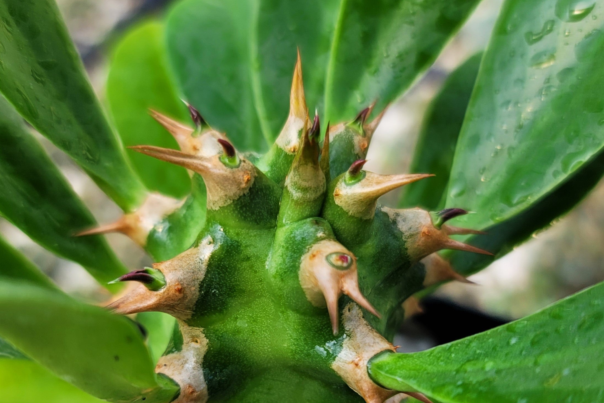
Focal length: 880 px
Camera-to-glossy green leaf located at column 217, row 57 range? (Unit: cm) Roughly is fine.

~15 centimetres.

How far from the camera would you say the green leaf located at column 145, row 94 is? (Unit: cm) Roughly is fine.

~16 centimetres.

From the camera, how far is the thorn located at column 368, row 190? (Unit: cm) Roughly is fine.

~10 centimetres.

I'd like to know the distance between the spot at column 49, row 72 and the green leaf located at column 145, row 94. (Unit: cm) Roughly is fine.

~4 centimetres.

